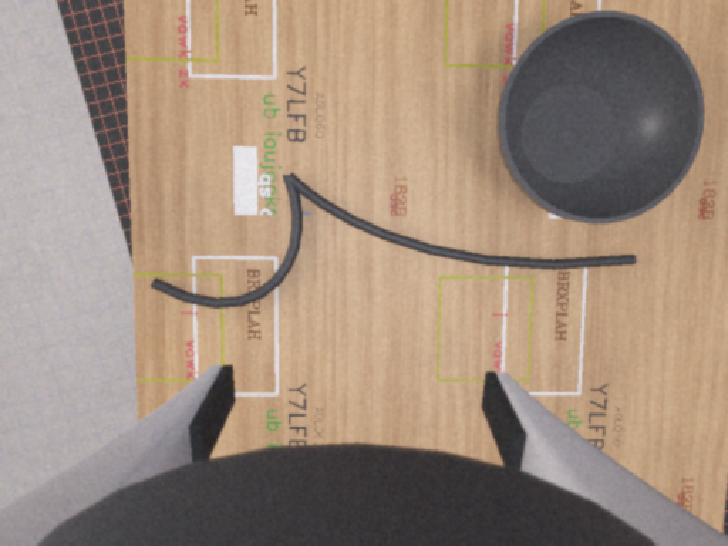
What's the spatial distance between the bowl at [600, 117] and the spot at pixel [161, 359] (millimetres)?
About 300 millimetres
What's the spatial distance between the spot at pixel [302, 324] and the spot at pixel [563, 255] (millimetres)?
About 166 millimetres
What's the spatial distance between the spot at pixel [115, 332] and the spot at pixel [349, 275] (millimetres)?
About 993 millimetres
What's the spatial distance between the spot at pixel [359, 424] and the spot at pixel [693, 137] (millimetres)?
About 245 millimetres
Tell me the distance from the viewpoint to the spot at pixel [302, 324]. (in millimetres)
About 285 millimetres
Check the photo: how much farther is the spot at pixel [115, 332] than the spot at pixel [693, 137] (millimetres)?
About 842 millimetres
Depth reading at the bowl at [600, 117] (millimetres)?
About 275 millimetres
